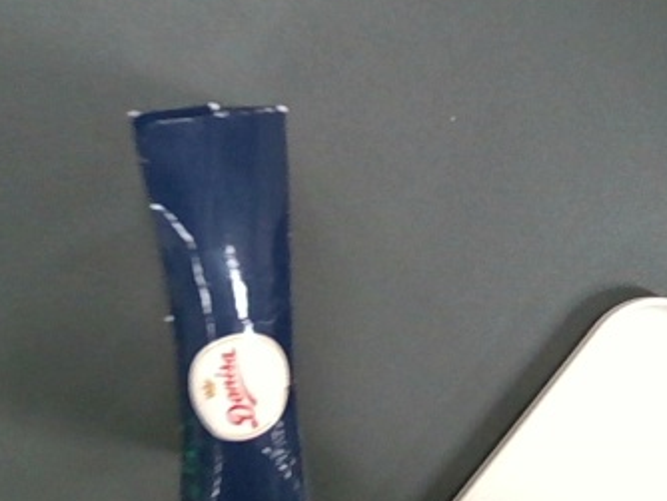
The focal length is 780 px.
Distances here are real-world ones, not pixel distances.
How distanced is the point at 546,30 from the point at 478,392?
0.153 meters

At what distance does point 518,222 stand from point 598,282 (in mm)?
44

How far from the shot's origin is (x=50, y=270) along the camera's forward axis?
0.303 meters

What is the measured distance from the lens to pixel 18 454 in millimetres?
313

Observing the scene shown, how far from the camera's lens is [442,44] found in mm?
312

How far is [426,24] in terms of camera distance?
0.310 metres

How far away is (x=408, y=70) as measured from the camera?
31.2cm

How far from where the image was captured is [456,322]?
331mm

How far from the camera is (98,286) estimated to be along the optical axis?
1.007ft

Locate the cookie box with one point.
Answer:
(232, 358)

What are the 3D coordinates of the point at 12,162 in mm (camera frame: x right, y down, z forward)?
(-124, -34, 294)

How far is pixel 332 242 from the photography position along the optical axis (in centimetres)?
32.0

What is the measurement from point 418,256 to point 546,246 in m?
0.054

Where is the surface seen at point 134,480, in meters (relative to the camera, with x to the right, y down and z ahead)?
(-0.084, 0.097, 0.322)

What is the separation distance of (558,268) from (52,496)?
0.233 m
